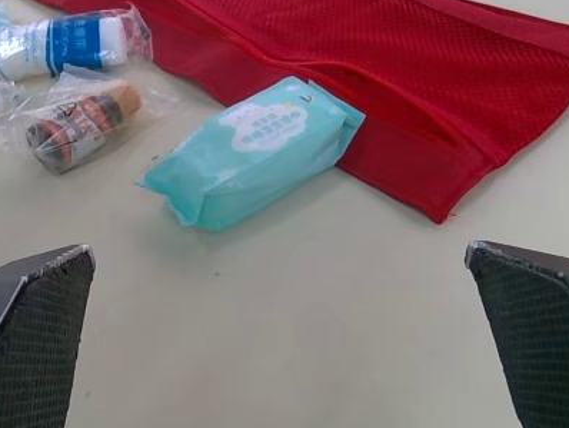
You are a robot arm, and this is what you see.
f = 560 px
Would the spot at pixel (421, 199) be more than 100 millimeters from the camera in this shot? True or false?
true
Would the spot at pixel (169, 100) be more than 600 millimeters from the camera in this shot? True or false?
false
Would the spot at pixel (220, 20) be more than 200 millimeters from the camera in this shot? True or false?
true
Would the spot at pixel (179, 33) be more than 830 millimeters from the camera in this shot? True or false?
false
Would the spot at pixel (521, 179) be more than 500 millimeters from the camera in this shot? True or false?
false
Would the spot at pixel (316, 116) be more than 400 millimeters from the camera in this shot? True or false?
false
